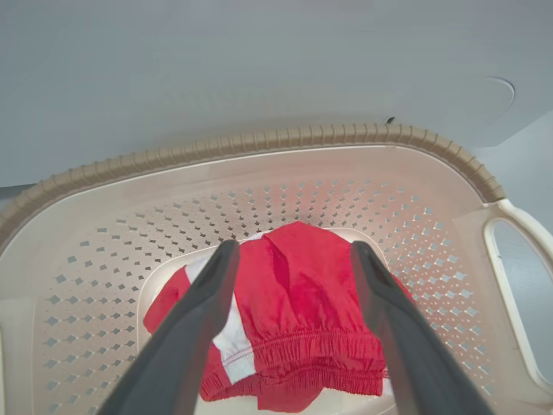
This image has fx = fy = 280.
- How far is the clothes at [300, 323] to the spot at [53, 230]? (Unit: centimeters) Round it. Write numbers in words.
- Sixteen centimetres.
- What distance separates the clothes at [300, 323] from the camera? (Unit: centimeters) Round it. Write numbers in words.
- Sixteen centimetres.
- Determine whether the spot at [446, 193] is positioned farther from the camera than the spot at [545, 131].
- No.
